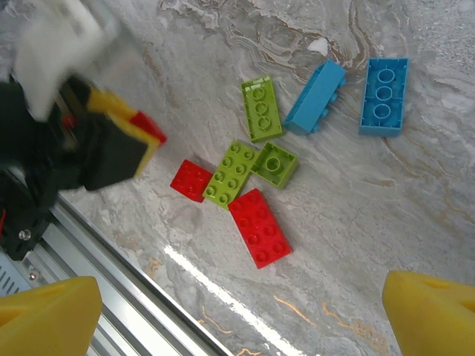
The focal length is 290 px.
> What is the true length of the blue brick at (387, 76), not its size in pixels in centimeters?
It comes to about 6.6 cm.
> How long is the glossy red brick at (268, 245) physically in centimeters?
Roughly 6.3 cm.
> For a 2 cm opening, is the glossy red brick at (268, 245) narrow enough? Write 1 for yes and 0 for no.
0
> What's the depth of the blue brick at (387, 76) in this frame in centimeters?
It's roughly 24.4 cm from the lens.
